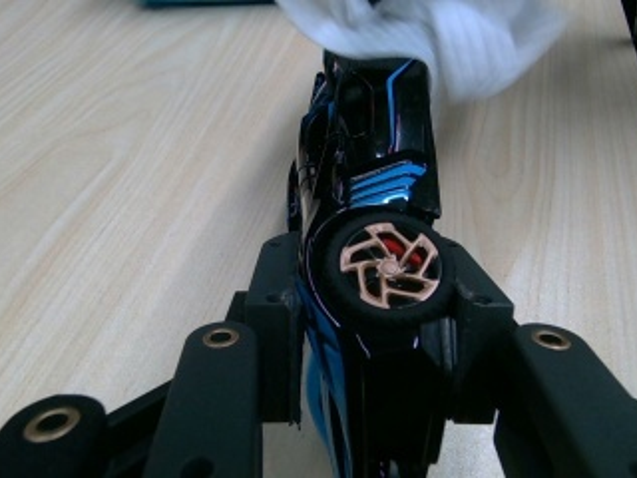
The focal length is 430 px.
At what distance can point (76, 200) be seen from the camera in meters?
0.169

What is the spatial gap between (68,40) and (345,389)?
0.864 ft

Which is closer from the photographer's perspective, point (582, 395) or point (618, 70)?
point (582, 395)

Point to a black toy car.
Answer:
(377, 180)

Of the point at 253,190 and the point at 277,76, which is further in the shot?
the point at 277,76

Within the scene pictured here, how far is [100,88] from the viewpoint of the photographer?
21.5 centimetres

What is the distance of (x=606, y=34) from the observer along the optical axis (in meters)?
0.247

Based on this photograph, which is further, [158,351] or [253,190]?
[253,190]

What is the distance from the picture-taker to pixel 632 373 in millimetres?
126

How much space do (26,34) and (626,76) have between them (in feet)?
1.080

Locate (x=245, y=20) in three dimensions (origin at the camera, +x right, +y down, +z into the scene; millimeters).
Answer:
(-43, -129, 255)

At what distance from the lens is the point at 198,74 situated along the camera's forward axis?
221 millimetres

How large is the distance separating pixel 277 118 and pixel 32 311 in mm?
124

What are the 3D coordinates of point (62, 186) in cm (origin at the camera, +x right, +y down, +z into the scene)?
(-10.3, -2.1, 17.4)

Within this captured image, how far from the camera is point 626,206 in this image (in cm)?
16.7

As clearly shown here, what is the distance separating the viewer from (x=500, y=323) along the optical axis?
0.067 meters

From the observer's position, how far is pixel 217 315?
0.139 m
